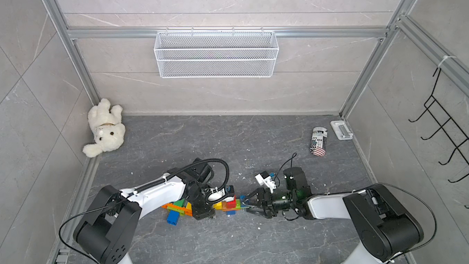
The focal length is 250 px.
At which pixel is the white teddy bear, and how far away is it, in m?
(105, 122), 1.093 m
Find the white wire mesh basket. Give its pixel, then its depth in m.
(253, 57), 0.955 m
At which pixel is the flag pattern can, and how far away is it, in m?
(319, 133), 1.112 m
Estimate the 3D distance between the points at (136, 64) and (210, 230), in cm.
71.9
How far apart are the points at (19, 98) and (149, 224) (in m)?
0.564
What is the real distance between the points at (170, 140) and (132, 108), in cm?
28.0
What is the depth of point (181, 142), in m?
1.129
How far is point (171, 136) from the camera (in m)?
1.150
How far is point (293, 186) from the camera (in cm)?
78.5
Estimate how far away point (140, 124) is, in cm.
120.7
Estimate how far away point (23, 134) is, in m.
0.753
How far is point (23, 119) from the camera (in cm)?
76.0
